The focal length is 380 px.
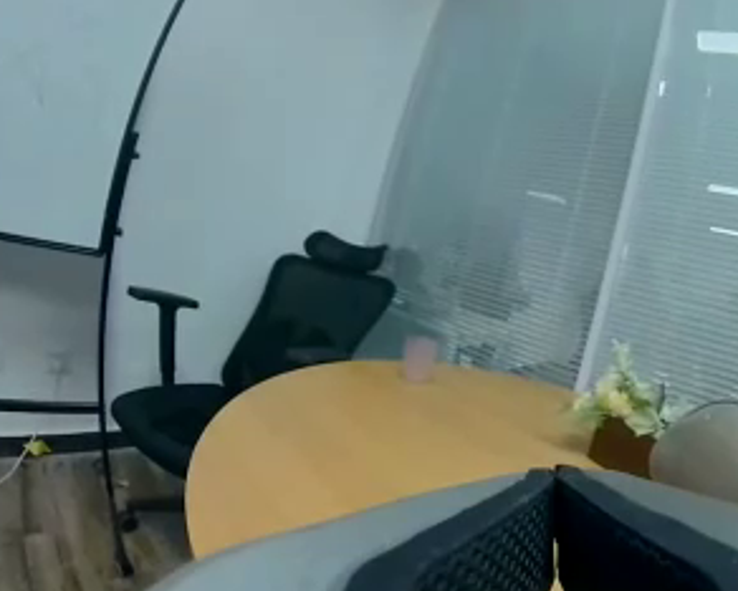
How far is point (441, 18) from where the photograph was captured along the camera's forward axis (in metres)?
1.574

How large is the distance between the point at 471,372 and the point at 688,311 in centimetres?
61.7

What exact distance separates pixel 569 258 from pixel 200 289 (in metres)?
1.306

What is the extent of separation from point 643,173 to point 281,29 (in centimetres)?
145.9

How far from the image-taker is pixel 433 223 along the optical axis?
1.468 m

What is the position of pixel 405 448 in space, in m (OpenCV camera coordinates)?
(0.045, 0.231, 0.573)

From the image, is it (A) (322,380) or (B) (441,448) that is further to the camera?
(A) (322,380)

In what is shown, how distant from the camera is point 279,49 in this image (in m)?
1.447

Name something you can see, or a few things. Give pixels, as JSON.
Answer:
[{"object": "case", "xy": [731, 455]}]

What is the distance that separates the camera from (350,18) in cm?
155.0

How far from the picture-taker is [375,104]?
1698 millimetres

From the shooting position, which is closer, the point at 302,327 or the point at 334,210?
the point at 302,327

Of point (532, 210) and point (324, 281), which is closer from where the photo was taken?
point (532, 210)

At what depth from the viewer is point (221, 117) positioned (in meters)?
1.410

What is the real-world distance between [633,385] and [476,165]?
1.027 meters

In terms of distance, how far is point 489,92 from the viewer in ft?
4.335

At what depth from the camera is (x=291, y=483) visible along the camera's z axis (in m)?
0.455

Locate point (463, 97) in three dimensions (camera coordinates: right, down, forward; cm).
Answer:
(33.1, -80.3, 141.5)
